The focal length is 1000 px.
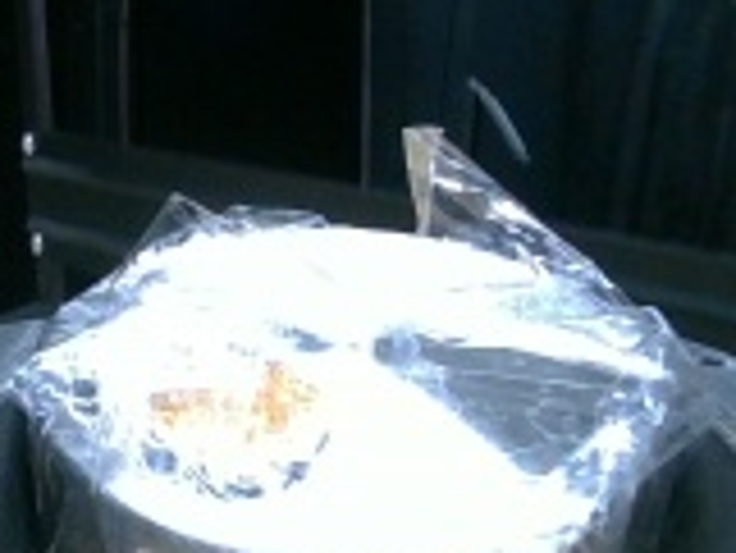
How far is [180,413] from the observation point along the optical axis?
0.079m

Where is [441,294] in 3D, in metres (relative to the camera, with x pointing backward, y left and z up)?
(-0.096, -0.007, -0.002)

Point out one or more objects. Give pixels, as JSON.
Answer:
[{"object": "glass jar", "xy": [336, 532]}]

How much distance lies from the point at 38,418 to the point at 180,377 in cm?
1.2

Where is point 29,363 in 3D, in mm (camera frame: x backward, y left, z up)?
(-86, 30, -8)

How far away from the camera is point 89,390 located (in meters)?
0.082

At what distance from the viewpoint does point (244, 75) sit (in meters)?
1.545

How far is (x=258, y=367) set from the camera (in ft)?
0.276

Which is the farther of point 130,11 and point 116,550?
point 130,11

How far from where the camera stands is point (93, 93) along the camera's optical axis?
1398 mm

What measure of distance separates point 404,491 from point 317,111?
165.4cm

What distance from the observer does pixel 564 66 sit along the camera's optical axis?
2.221m

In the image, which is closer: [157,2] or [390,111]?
[157,2]

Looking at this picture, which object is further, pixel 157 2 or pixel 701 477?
pixel 157 2

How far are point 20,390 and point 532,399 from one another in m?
0.043

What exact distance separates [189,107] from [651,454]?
57.87 inches

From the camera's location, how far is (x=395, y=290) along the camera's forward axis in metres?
0.096

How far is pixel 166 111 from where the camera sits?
1.477 m
